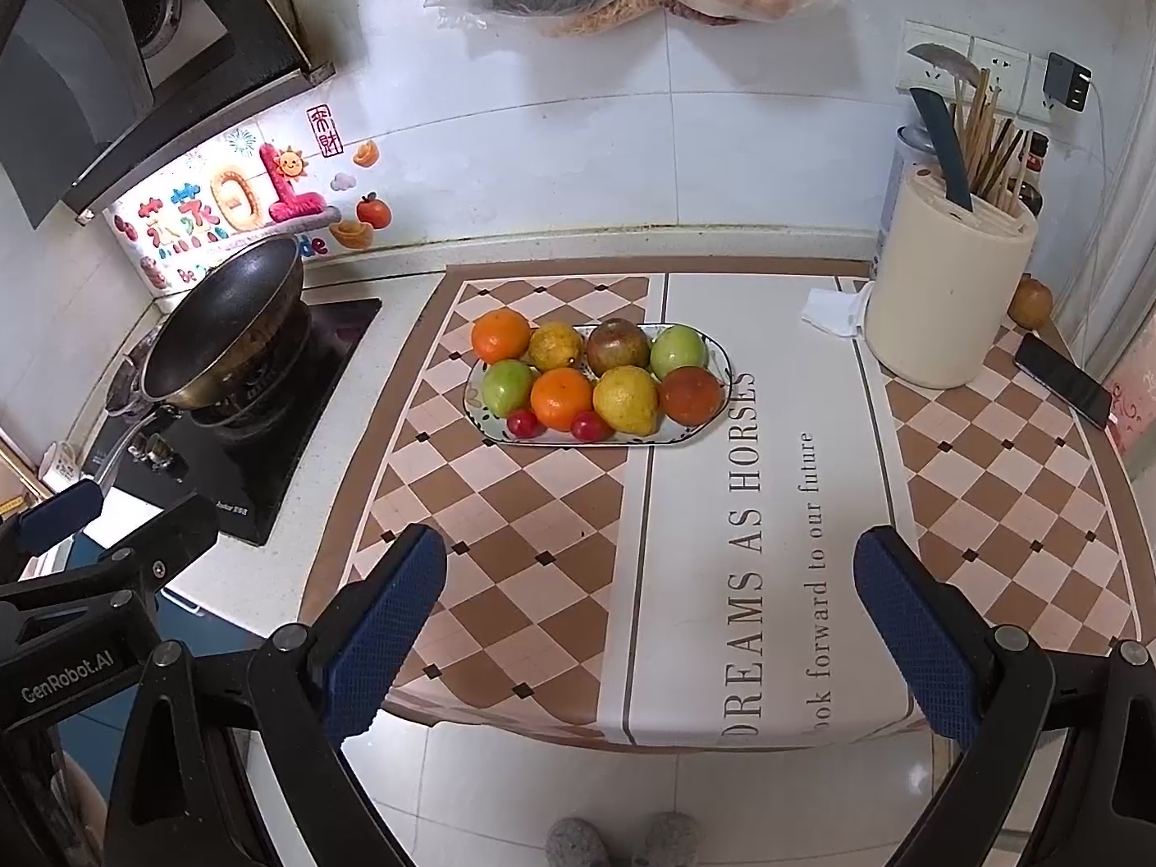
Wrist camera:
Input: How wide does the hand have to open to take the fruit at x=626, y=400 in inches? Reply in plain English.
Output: Best guess: 2.3 inches.
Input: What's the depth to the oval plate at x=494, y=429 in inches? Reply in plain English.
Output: Close to 19.3 inches.
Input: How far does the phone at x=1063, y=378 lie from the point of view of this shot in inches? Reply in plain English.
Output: Estimated at 19.0 inches.
